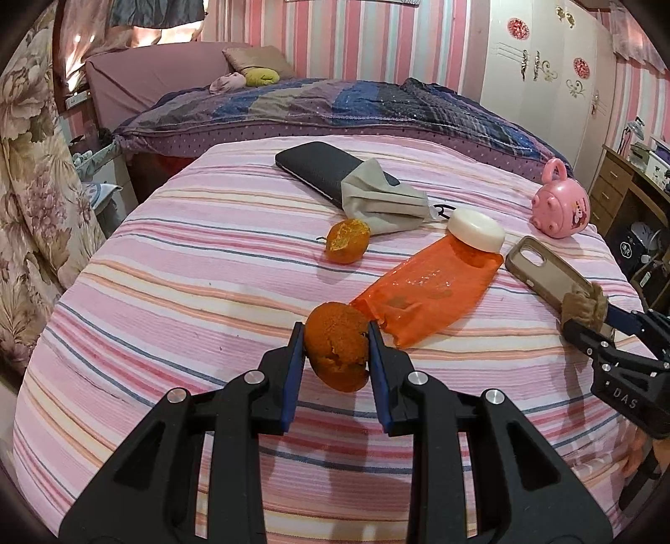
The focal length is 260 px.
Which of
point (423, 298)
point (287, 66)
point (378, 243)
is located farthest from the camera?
point (287, 66)

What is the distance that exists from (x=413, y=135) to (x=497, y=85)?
1664mm

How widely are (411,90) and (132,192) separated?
1.80 meters

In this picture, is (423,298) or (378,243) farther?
(378,243)

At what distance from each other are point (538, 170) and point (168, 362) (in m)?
1.05

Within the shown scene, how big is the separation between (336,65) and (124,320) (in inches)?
111.98

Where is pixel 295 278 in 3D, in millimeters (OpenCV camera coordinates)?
(-29, 8, 185)

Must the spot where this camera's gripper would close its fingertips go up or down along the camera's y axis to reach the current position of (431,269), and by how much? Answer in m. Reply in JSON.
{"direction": "up", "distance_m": 0.032}

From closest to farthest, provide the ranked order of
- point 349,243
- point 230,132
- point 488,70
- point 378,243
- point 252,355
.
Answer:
point 252,355, point 349,243, point 378,243, point 230,132, point 488,70

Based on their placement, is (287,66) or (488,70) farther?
(287,66)

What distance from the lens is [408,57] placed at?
1872 mm

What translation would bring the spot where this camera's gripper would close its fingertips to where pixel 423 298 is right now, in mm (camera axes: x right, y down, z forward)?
(60, -13, 35)

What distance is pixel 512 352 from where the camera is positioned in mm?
140

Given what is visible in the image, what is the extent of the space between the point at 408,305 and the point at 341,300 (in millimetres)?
45

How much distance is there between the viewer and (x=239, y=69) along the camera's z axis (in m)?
1.66

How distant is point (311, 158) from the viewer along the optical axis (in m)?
0.30

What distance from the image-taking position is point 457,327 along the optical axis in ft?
0.52

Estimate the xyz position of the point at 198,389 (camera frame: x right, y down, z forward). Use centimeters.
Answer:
(-7.6, 6.9, 11.8)

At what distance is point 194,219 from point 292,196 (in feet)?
0.35

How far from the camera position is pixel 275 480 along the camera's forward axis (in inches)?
3.46

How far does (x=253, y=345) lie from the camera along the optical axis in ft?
0.47

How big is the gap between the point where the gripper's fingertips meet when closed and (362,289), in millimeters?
57

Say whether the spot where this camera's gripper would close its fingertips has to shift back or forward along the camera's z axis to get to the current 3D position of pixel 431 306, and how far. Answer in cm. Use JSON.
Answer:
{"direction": "forward", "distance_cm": 2.5}

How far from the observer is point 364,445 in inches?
4.11

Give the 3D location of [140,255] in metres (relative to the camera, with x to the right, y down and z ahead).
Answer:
(-0.180, -0.010, 0.191)

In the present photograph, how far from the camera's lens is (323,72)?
2.13 metres
